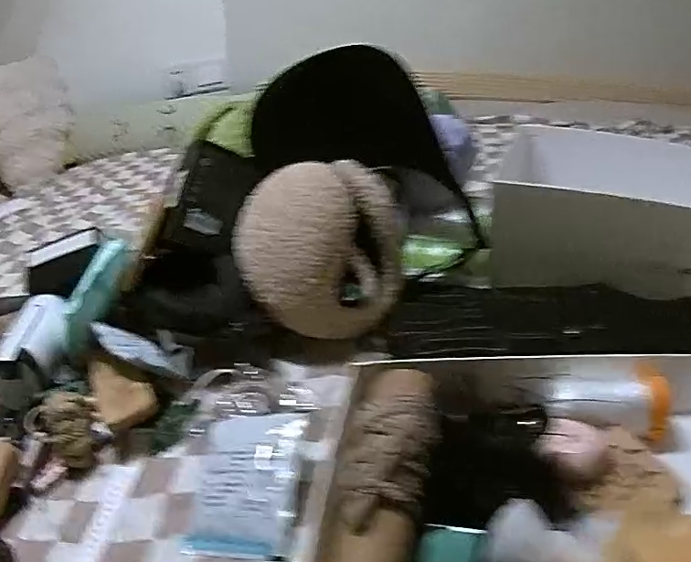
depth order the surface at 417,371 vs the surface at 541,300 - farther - The surface at 541,300.
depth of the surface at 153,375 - 440 millimetres.
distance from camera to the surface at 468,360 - 370 millimetres.
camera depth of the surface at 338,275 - 450 millimetres.
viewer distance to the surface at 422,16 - 1234 millimetres.
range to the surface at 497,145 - 992 millimetres.
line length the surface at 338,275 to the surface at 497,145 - 655 millimetres.
